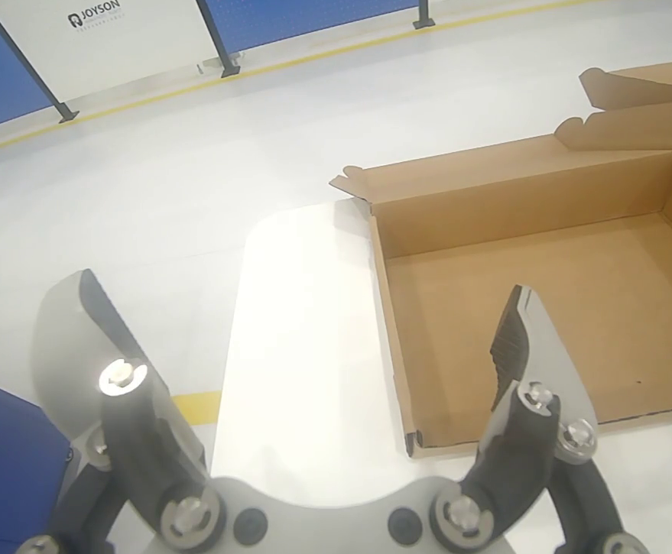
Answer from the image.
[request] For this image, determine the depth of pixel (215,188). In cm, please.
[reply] 193.3 centimeters.
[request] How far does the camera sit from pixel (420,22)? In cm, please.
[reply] 267.0 centimeters.
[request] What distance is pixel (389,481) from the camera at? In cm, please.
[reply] 28.3 centimeters.
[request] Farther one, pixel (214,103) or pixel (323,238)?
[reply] Pixel (214,103).
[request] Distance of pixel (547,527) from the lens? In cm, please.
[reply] 23.8 centimeters.
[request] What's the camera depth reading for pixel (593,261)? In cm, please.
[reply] 35.7 centimeters.
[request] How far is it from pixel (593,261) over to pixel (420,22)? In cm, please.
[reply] 302.0 centimeters.
